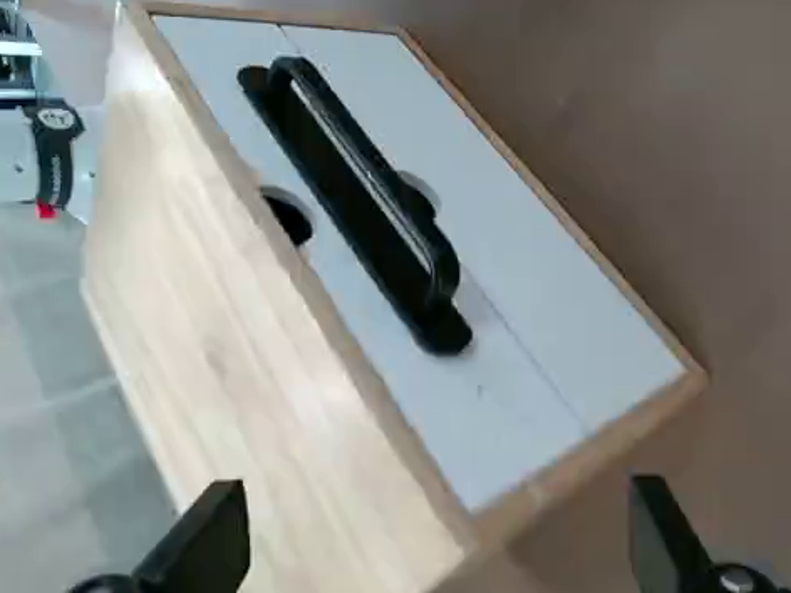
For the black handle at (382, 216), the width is 4.0 centimetres.
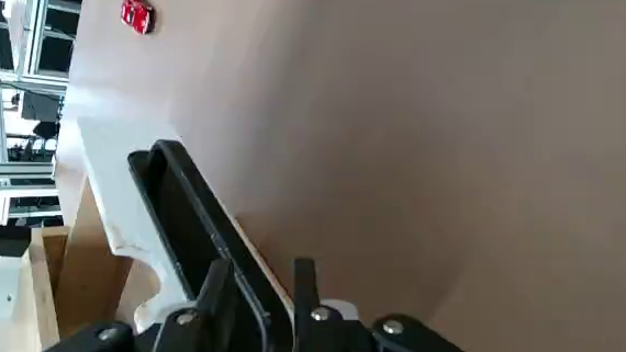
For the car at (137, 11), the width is 5.0 centimetres.
